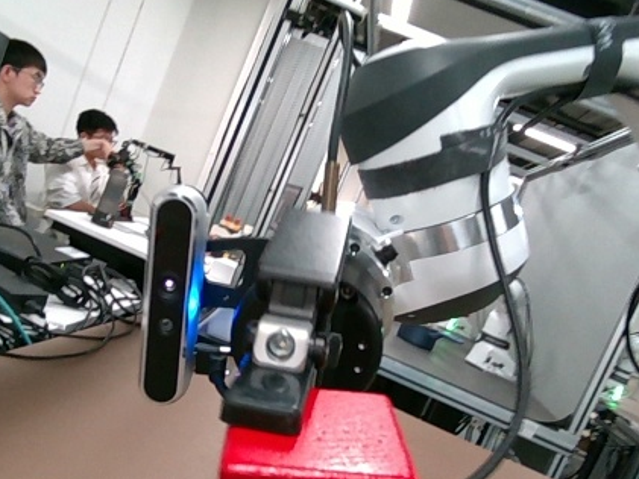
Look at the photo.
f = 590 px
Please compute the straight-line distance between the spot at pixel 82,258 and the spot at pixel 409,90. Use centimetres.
It comes to 99.7cm.
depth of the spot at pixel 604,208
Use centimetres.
Its depth is about 238.4cm.
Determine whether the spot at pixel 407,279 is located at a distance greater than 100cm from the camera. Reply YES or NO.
NO
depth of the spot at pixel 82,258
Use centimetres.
I'd estimate 120.8cm.
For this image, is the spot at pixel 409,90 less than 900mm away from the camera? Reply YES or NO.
YES
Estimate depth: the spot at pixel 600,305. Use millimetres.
The depth is 2074mm.
